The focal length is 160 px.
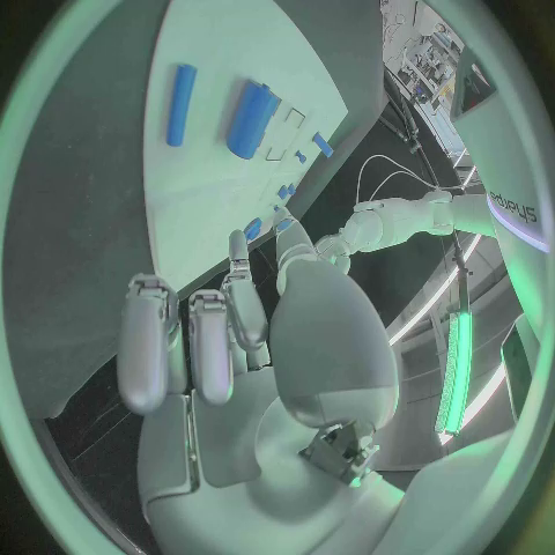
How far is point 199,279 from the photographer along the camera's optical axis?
379mm

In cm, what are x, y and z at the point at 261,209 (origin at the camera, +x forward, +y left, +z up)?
(36.2, 2.5, 12.8)

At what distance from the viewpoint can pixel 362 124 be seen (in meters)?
0.394

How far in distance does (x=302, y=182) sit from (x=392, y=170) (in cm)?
52.2

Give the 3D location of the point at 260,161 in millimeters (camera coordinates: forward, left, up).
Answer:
(217, 18, 143)

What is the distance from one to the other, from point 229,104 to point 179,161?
2.53 inches

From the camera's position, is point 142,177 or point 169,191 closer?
point 142,177

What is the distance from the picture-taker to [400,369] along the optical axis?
2.009 m

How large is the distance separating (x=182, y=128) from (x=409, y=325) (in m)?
2.497

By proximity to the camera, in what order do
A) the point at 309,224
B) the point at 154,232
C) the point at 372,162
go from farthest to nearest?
the point at 309,224, the point at 372,162, the point at 154,232

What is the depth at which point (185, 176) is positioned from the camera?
138 mm

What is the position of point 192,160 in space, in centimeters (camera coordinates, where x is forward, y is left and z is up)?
(12.9, 8.0, 9.4)

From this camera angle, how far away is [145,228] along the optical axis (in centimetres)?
14.1

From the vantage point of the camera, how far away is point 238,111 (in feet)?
0.375

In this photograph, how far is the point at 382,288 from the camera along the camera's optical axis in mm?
875

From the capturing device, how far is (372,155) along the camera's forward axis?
56.2cm

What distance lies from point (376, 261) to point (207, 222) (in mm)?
957

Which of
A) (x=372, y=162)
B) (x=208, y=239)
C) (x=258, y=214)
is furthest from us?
(x=372, y=162)

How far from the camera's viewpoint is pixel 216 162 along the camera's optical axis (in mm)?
157

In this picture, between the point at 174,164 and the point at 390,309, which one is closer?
the point at 174,164

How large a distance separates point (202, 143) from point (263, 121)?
6.1 centimetres

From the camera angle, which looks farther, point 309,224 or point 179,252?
point 309,224

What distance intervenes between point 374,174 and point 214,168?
0.767 metres
